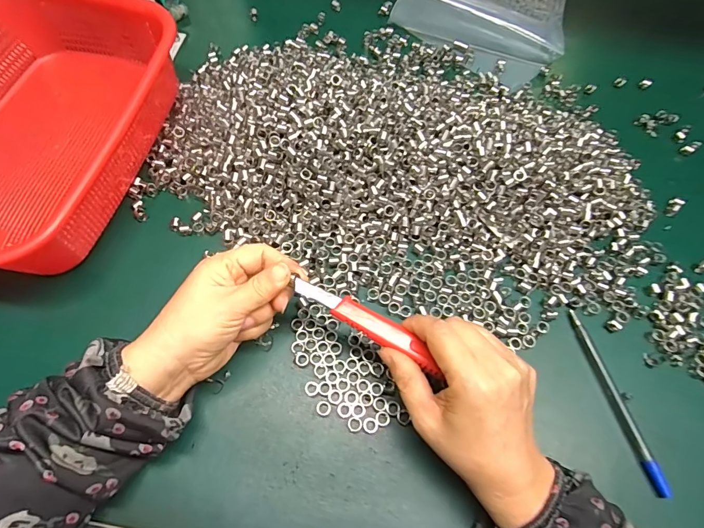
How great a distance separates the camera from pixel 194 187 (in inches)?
14.95

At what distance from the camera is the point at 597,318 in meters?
0.35

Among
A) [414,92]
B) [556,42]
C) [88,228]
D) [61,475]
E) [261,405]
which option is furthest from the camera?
[556,42]

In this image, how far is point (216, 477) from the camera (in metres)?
0.28

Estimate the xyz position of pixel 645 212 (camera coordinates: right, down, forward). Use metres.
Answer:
(0.285, -0.050, 0.392)

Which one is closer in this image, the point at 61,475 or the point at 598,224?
the point at 61,475

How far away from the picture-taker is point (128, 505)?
0.883ft

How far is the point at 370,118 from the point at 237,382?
0.26 m

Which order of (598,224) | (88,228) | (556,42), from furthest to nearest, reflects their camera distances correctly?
1. (556,42)
2. (598,224)
3. (88,228)

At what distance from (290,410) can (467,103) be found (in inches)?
13.89

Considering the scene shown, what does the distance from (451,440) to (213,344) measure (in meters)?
0.16

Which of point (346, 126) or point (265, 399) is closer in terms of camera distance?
point (265, 399)

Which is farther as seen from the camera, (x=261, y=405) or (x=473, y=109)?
(x=473, y=109)

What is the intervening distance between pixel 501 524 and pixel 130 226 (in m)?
0.37

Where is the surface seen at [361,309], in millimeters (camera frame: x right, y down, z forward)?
(7, 31, 272)

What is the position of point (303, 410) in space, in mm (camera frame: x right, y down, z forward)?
(-37, 111, 302)

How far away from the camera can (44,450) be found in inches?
8.77

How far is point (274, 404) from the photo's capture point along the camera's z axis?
0.997 ft

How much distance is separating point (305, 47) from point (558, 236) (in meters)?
0.35

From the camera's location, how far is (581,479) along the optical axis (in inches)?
9.95

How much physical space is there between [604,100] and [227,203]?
446 millimetres

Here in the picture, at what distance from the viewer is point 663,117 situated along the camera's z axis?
0.46 metres

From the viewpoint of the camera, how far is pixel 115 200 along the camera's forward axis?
0.36m
